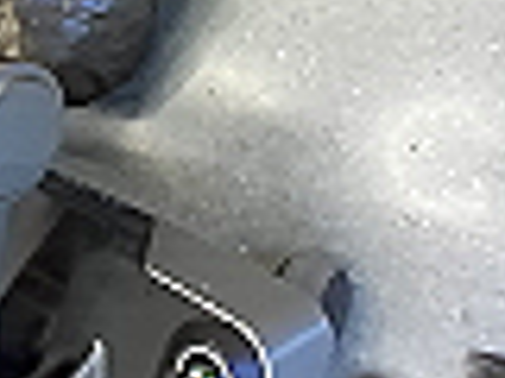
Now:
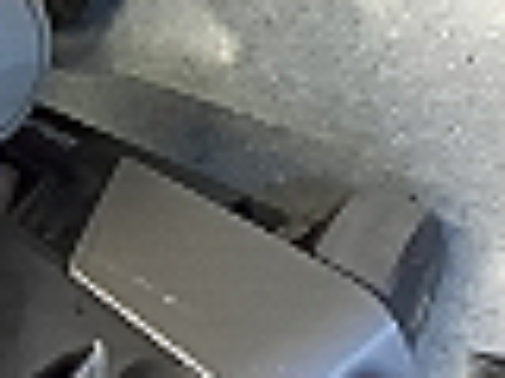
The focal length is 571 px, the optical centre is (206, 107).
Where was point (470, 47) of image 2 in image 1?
[366, 171]
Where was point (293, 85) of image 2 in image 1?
[256, 185]
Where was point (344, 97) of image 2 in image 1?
[289, 195]
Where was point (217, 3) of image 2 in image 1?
[209, 126]
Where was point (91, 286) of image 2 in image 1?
[159, 277]
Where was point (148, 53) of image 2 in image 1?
[150, 155]
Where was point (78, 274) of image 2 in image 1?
[151, 269]
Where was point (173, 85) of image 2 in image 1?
[166, 179]
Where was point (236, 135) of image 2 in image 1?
[211, 218]
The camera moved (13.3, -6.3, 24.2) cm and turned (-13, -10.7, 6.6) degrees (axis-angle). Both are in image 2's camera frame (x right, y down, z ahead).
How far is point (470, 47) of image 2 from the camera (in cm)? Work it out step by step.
In image 1: (366, 171)
Lens distortion: small
Without the rotation = (366, 171) rotated by (13, 10.7, -6.6) degrees = (489, 14)
Parallax in y = 14 − 47 = -33 px
Pixels from centre = 14 − 107 = -93 px
Depth = (focal length × move down − pixels from centre × move ahead) ÷ parallax = (571 × (-6.3) − (-93) × 24.2) ÷ (-33) = (-3597.3 − (-2250.6)) ÷ (-33) = -1346.7 ÷ (-33) = 40.8 cm
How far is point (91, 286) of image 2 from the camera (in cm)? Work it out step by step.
In image 1: (159, 277)
Lens distortion: small
Without the rotation = (159, 277) rotated by (13, 10.7, -6.6) degrees = (278, 141)
Parallax in x = 278 − 91 = 187 px
Pixels from centre = 278 − 206 = 72 px
Depth = (focal length × move right − pixels from centre × move ahead) ÷ parallax = (571 × 13.3 − 72 × 24.2) ÷ 187 = (7594.3 − 1742.4) ÷ 187 = 5851.9 ÷ 187 = 31.3 cm
